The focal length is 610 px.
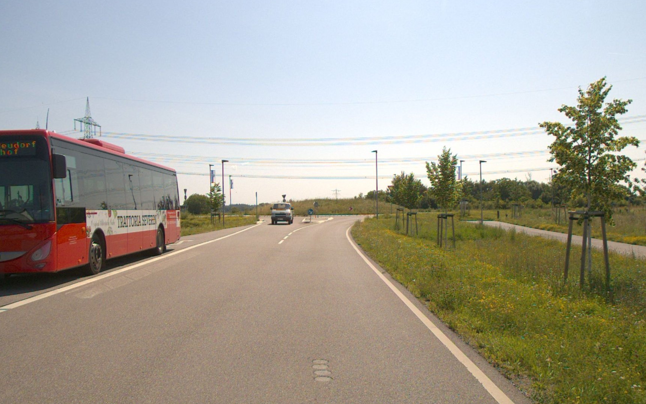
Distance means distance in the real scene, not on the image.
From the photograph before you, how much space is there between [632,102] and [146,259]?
1346cm

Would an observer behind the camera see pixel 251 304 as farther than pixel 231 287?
No

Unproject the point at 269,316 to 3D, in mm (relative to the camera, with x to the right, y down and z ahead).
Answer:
(-744, 1530, 8486)

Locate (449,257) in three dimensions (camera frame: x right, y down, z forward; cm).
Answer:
(346, 145, 1661)

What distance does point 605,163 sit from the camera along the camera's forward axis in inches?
474

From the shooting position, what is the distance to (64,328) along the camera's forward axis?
25.1 feet

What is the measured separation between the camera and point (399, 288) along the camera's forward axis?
11.5 m

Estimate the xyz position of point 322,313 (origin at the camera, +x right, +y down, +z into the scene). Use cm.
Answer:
(0, 152, 871)

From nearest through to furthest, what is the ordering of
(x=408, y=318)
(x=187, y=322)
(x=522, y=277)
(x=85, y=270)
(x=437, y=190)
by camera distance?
(x=187, y=322) → (x=408, y=318) → (x=522, y=277) → (x=85, y=270) → (x=437, y=190)

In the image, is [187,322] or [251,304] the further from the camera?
[251,304]

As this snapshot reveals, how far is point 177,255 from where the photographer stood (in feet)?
64.3

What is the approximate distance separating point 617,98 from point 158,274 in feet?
35.1

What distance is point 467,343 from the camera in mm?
6892

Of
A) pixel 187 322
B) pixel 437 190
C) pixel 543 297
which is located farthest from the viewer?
pixel 437 190

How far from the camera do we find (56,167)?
1202 cm

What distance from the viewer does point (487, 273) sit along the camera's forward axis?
41.3ft

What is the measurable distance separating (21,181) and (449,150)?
18.7 metres

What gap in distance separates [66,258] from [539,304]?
908 cm

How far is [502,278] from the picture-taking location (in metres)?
11.5

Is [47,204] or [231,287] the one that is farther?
[47,204]

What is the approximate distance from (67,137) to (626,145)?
11.8 metres

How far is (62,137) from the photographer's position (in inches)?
497

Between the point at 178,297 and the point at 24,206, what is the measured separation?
16.4 feet
